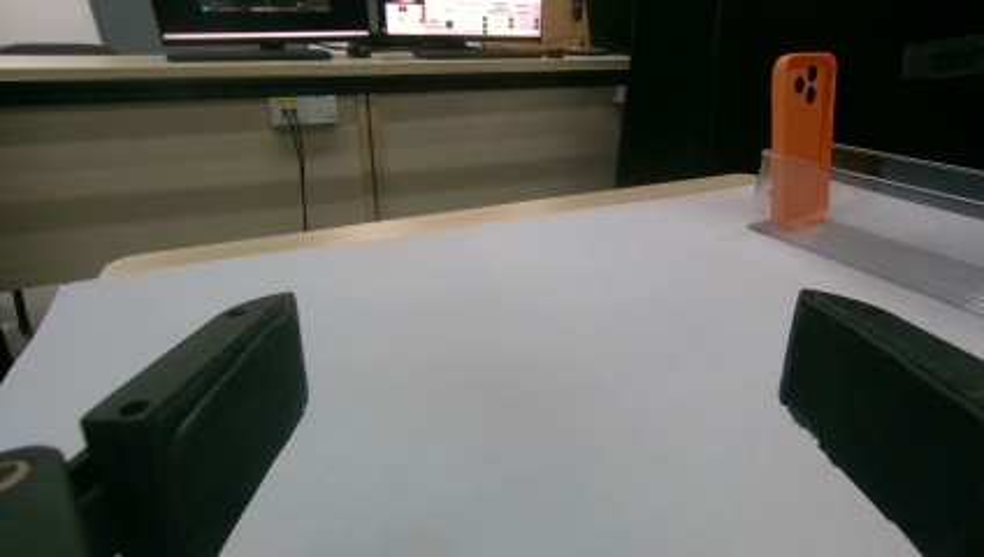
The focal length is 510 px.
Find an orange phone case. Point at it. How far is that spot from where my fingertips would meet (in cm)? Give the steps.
Where the fingertips would meet: at (535, 311), depth ≈ 11.4 cm
Orange phone case: at (804, 73), depth ≈ 44.8 cm
Ahead = object depth − fingertip depth = 44.8 − 11.4 = 33.4 cm
Right of the fingertips ≈ 26.9 cm
Down from the fingertips ≈ -19.2 cm
Total distance = √(ahead² + right² + down²) = √(33.4² + 26.9² + (-19.2)²) = 47.0 cm
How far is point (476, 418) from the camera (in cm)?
24.5
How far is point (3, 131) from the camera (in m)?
1.090
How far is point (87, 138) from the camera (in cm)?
115.8
